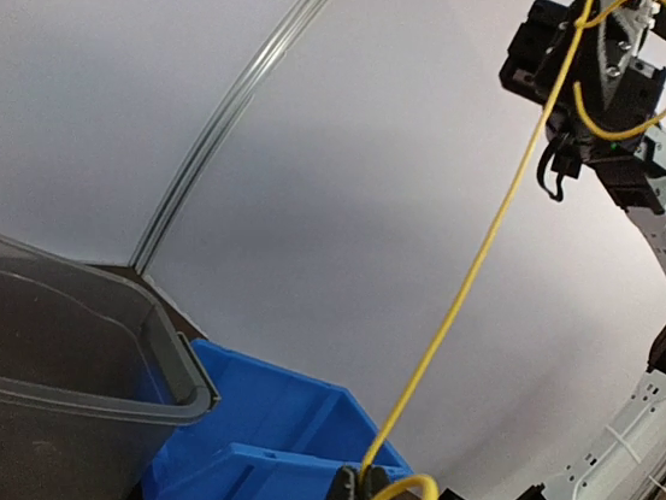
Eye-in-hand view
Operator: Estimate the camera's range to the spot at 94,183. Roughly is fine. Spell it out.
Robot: Fifty-seven centimetres.
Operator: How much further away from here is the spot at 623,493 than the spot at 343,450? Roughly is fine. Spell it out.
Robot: Seven centimetres.
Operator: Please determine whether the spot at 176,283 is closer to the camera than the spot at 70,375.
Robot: No.
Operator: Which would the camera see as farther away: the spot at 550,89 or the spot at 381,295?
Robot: The spot at 381,295.
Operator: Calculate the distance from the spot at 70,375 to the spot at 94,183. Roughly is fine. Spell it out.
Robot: Thirty-six centimetres.
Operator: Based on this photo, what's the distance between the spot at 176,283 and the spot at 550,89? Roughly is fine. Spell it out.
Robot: Seventy centimetres.
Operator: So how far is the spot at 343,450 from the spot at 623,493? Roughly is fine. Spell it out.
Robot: Fifty-three centimetres.
